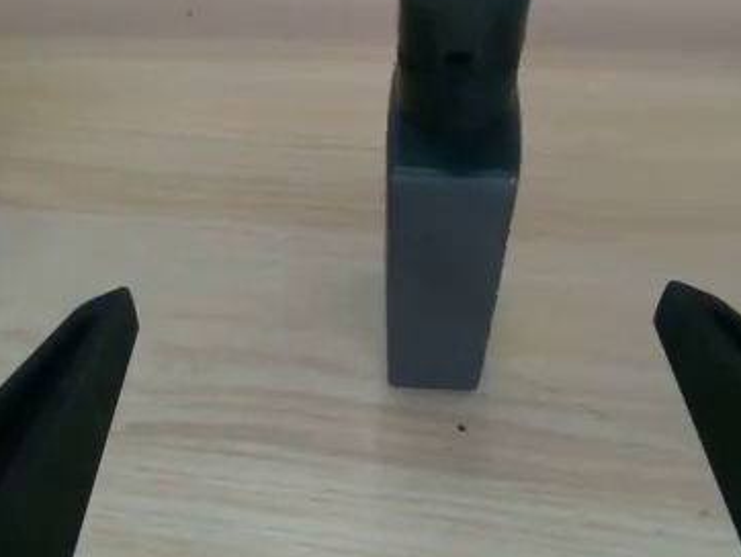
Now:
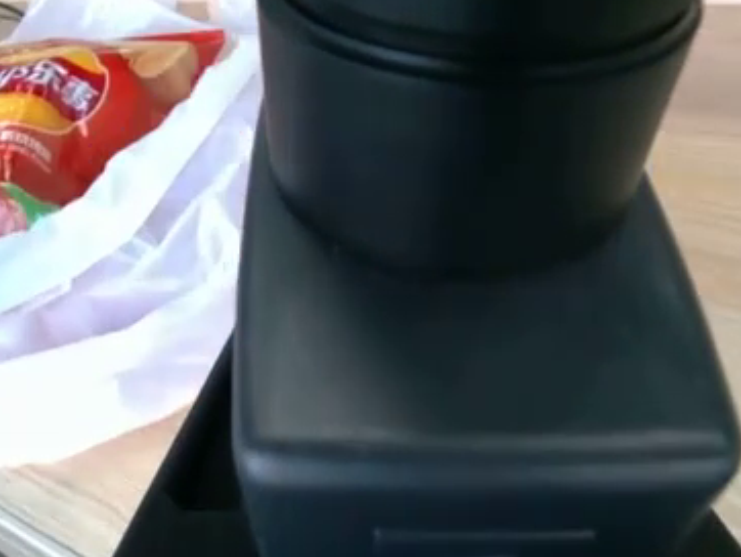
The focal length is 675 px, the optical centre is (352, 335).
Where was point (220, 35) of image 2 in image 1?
out of view
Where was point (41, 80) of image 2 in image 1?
out of view
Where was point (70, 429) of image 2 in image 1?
out of view
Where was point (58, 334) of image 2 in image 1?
out of view
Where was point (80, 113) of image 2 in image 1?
out of view
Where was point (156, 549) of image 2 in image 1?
on the gripper
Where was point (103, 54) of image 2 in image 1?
out of view
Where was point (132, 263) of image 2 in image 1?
out of view
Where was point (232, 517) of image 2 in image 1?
on the gripper
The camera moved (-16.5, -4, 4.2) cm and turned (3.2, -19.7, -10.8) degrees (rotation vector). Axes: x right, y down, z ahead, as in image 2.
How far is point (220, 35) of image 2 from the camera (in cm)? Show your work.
Match in image 1: out of view, so can't triangulate
Depth ≈ 40.6 cm
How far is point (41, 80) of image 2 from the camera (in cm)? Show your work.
Match in image 1: out of view, so can't triangulate
Depth ≈ 33.6 cm
